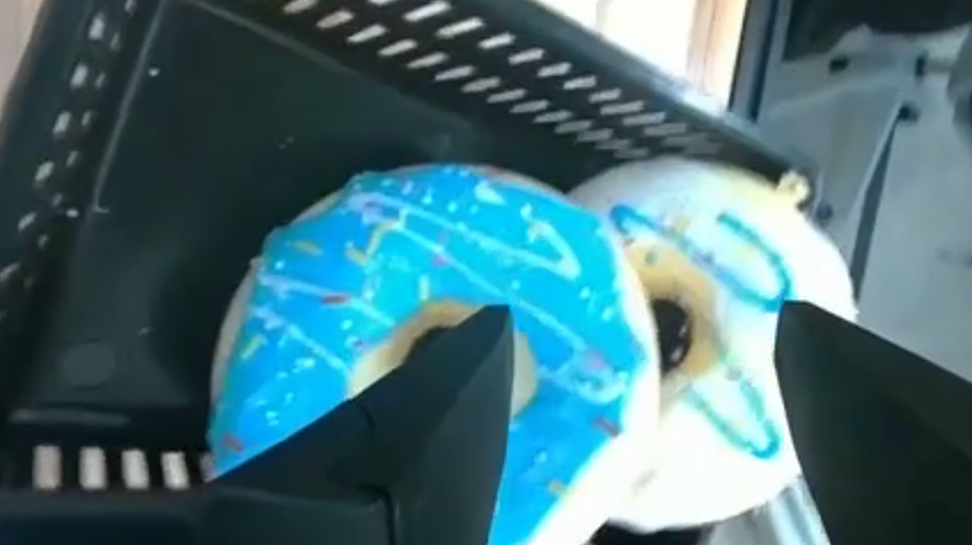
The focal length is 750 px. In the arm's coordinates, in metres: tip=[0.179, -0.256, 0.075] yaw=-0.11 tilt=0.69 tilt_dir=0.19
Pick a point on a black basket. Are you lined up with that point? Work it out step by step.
Black basket: at (124, 195)
Going straight down, the gripper lands at: (514, 279)
Gap right in the picture ~ -0.056 m
Gap up in the picture ~ 0.015 m
Picture right, in the arm's axes = (cos(yaw), sin(yaw)) = (cos(-0.11), sin(-0.11)) = (0.994, -0.110)
Picture up, in the arm's axes = (-sin(yaw), cos(yaw)) = (0.110, 0.994)
Move = gap right * picture right + gap up * picture up = -0.056 * (0.994, -0.110) + 0.015 * (0.110, 0.994) = (-0.054, 0.021) m
Goal = tip + move = (0.179, -0.256) + (-0.054, 0.021) = (0.125, -0.235) m
Length of the move = sqrt((-0.054)**2 + 0.021**2) = 0.058 m
Lined up (within 0.02 m)? 0.058 >= 0.02, so no
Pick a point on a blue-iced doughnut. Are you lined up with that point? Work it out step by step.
Blue-iced doughnut: at (429, 312)
Going straight down, the gripper lands at: (514, 279)
Gap right in the picture ~ -0.013 m
Gap up in the picture ~ -0.006 m
Picture right, in the arm's axes = (cos(yaw), sin(yaw)) = (cos(-0.11), sin(-0.11)) = (0.994, -0.110)
Picture up, in the arm's axes = (-sin(yaw), cos(yaw)) = (0.110, 0.994)
Move = gap right * picture right + gap up * picture up = -0.013 * (0.994, -0.110) + (-0.006) * (0.110, 0.994) = (-0.014, -0.005) m
Goal = tip + move = (0.179, -0.256) + (-0.014, -0.005) = (0.165, -0.261) m
Length of the move = sqrt((-0.014)**2 + (-0.005)**2) = 0.015 m
Lined up (within 0.02 m)? 0.015 < 0.02, so yes
